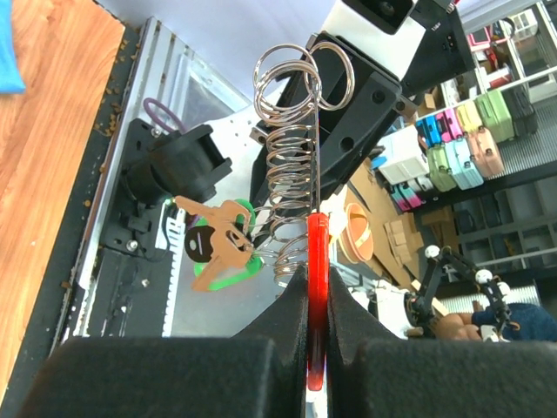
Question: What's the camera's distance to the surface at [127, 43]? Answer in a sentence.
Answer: The z-distance from the camera to the surface at [127, 43] is 613 mm.

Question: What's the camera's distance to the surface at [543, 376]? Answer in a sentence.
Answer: The z-distance from the camera to the surface at [543, 376] is 29 mm.

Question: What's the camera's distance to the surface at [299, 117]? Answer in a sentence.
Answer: The z-distance from the camera to the surface at [299, 117] is 152 mm.

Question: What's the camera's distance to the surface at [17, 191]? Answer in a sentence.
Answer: The z-distance from the camera to the surface at [17, 191] is 423 mm.

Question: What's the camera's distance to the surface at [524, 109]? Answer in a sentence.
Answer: The z-distance from the camera to the surface at [524, 109] is 3157 mm.

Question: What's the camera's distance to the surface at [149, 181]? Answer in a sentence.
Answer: The z-distance from the camera to the surface at [149, 181] is 487 mm.

